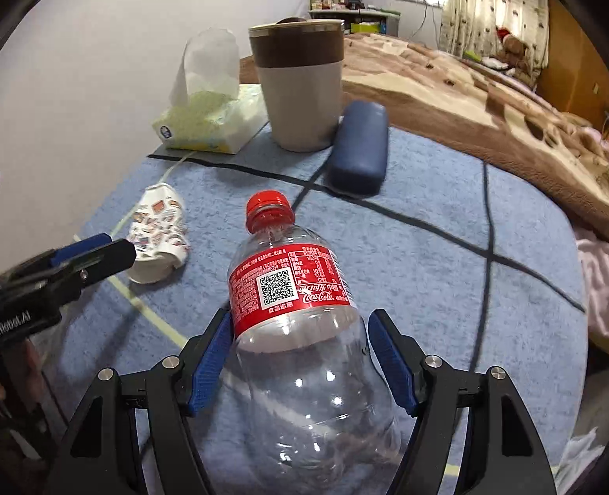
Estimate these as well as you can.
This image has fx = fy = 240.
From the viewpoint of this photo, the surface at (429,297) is 14cm away.
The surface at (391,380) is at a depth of 8cm.
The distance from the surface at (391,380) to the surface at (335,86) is 23cm.
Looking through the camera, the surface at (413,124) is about 34cm away.
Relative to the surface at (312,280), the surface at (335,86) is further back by 9cm.
